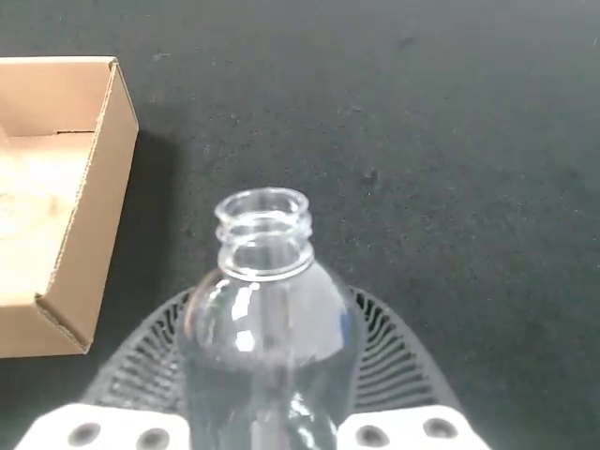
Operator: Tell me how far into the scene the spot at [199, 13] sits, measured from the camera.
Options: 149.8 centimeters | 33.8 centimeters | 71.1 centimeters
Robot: 33.8 centimeters
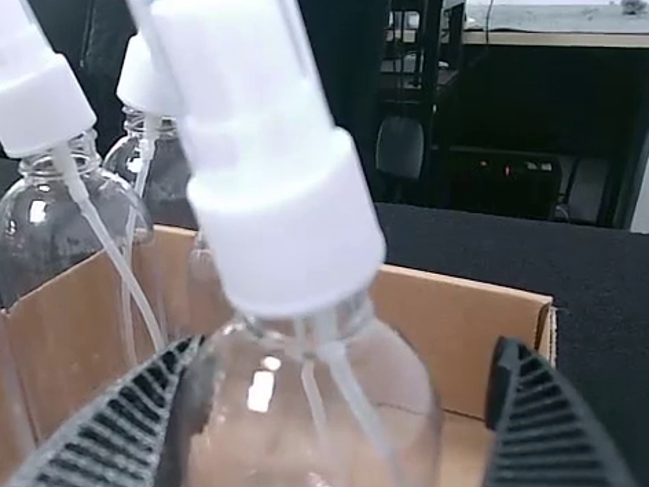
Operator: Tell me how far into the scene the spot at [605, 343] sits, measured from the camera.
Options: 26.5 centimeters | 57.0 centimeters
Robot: 26.5 centimeters
